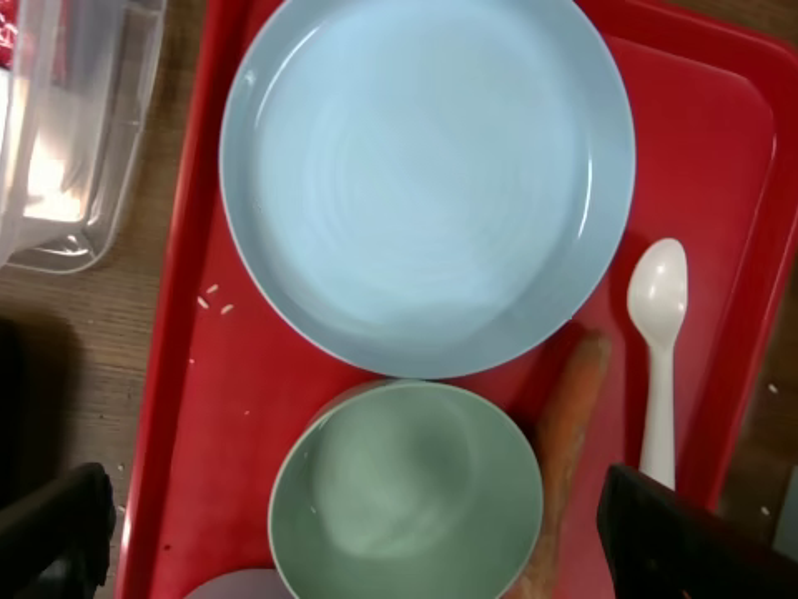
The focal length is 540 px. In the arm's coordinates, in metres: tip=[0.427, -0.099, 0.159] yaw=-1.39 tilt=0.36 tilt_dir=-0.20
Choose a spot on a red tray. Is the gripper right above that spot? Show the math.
Red tray: at (727, 100)
Going straight down, the gripper lands at: (311, 335)
Gap right in the image ~ 0.211 m
Gap up in the image ~ 0.113 m
Image right, in the arm's axes = (cos(yaw), sin(yaw)) = (cos(-1.39), sin(-1.39)) = (0.180, -0.984)
Image up, in the arm's axes = (-sin(yaw), cos(yaw)) = (0.984, 0.180)
Move = gap right * image right + gap up * image up = 0.211 * (0.180, -0.984) + 0.113 * (0.984, 0.180) = (0.149, -0.187) m
Target = tip + move = (0.427, -0.099) + (0.149, -0.187) = (0.576, -0.286) m
Length of the move = sqrt(0.149**2 + (-0.187)**2) = 0.239 m
Lined up (within 0.02 m)? 0.239 >= 0.02, so no
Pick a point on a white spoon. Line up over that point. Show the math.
White spoon: at (660, 275)
Going straight down, the gripper lands at: (311, 335)
Gap right in the image ~ 0.175 m
Gap up in the image ~ 0.025 m
Image right, in the arm's axes = (cos(yaw), sin(yaw)) = (cos(-1.39), sin(-1.39)) = (0.180, -0.984)
Image up, in the arm's axes = (-sin(yaw), cos(yaw)) = (0.984, 0.180)
Move = gap right * image right + gap up * image up = 0.175 * (0.180, -0.984) + 0.025 * (0.984, 0.180) = (0.056, -0.168) m
Target = tip + move = (0.427, -0.099) + (0.056, -0.168) = (0.483, -0.267) m
Length of the move = sqrt(0.056**2 + (-0.168)**2) = 0.177 m
Lined up before the move (within 0.02 m)? 0.177 >= 0.02, so no
